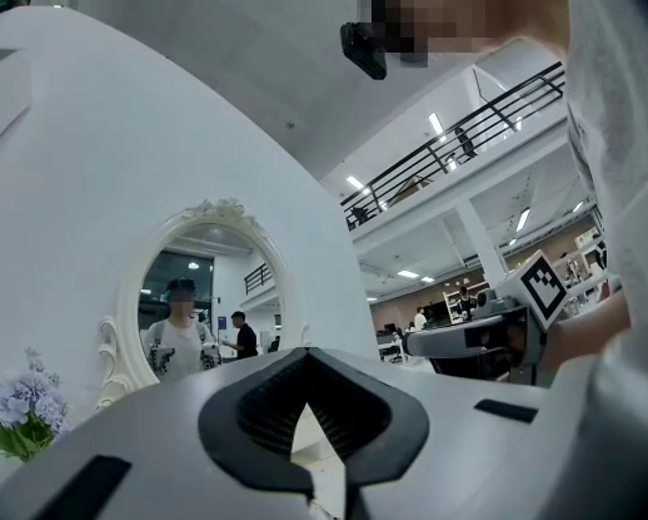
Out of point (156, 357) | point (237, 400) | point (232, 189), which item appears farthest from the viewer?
point (232, 189)

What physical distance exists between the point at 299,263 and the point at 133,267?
1.974ft

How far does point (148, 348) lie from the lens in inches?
12.80

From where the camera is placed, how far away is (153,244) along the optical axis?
394 millimetres

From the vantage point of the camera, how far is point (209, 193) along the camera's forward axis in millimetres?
593

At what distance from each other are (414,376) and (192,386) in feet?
0.30

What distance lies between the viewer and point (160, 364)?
0.34 m

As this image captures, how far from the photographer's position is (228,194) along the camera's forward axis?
2.155 feet

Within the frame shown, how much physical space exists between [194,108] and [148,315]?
39.71 inches

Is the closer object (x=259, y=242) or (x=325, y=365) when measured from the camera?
(x=325, y=365)

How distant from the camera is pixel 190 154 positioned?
0.58m

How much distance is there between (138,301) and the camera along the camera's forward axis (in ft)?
1.10

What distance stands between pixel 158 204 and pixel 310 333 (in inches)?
27.07

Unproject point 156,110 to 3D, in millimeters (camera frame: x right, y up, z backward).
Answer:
(-718, 655, -501)

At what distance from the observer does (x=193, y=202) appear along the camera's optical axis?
53.0 cm

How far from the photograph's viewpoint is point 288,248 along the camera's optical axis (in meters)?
0.79

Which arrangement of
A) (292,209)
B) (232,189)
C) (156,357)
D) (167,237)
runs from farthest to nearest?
(292,209) → (232,189) → (167,237) → (156,357)

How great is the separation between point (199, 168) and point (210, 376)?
792 millimetres

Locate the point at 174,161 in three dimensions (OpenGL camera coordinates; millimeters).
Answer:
(-543, 364, -518)

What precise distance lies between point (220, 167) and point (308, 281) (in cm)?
62.2

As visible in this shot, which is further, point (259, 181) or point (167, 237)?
point (259, 181)

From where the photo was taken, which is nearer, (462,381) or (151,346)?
(462,381)

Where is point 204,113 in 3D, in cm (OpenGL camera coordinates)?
(-61.6, 77.6, -71.9)
